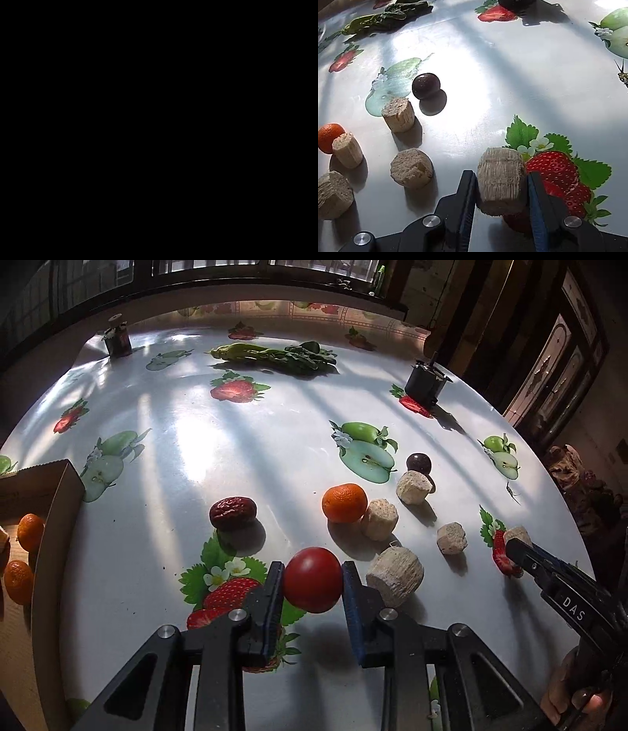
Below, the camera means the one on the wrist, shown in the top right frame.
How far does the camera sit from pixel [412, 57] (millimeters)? 270
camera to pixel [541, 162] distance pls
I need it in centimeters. 14.5
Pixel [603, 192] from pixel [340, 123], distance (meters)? 0.255
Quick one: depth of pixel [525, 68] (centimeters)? 20.4
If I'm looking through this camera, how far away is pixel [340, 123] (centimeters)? 22.9
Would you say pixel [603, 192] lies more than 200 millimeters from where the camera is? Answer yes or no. no
